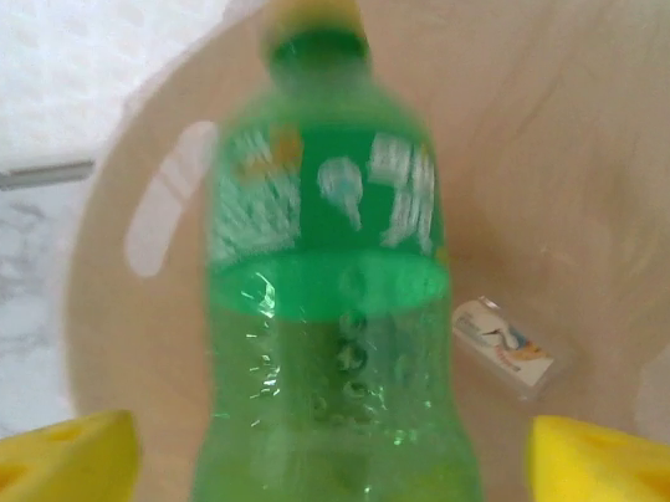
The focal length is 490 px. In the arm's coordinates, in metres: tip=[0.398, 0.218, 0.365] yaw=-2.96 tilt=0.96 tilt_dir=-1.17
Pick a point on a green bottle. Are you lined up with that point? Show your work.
Green bottle: at (336, 444)
Going straight down, the gripper lands at: (332, 438)
Error right in the image ≈ 0.003 m
Error up in the image ≈ -0.002 m
Image right, in the arm's axes = (cos(yaw), sin(yaw)) = (cos(-2.96), sin(-2.96)) = (-0.984, -0.181)
Image up, in the arm's axes = (-sin(yaw), cos(yaw)) = (0.181, -0.984)
Move = error right · image right + error up · image up = 0.003 · (-0.984, -0.181) + (-0.002) · (0.181, -0.984) = (-0.003, 0.001) m
New position = tip + move = (0.398, 0.218) + (-0.003, 0.001) = (0.395, 0.219) m
Length of the move = √((-0.003)² + 0.001²) = 0.003 m
Lined up (within 0.02 m)? 0.003 < 0.02, so yes
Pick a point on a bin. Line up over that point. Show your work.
Bin: at (566, 81)
Going straight down, the gripper lands at: (332, 438)
Error right in the image ≈ 0.087 m
Error up in the image ≈ 0.171 m
Image right, in the arm's axes = (cos(yaw), sin(yaw)) = (cos(-2.96), sin(-2.96)) = (-0.984, -0.181)
Image up, in the arm's axes = (-sin(yaw), cos(yaw)) = (0.181, -0.984)
Move = error right · image right + error up · image up = 0.087 · (-0.984, -0.181) + 0.171 · (0.181, -0.984) = (-0.055, -0.184) m
New position = tip + move = (0.398, 0.218) + (-0.055, -0.184) = (0.343, 0.034) m
Length of the move = √((-0.055)² + (-0.184)²) = 0.192 m
Lined up before the move (within 0.02 m)? 0.192 ≥ 0.02, so no
